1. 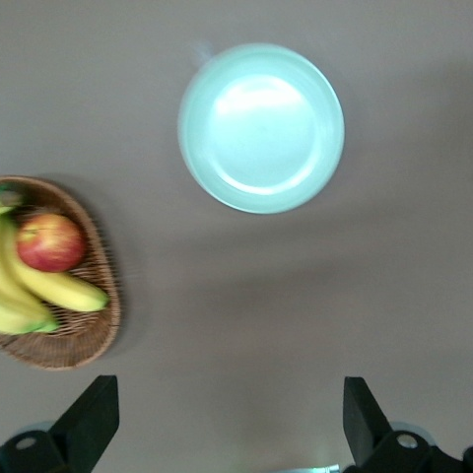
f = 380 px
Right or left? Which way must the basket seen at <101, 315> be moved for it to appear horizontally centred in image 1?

right

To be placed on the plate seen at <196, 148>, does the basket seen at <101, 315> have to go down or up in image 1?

up

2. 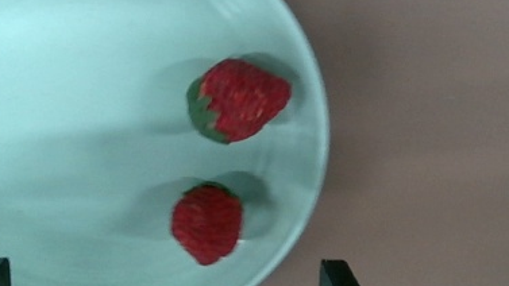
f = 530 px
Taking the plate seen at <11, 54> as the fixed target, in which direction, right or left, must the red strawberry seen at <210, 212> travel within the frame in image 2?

left

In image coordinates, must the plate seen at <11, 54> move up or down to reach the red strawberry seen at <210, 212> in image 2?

down

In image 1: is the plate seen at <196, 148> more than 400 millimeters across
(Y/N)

N

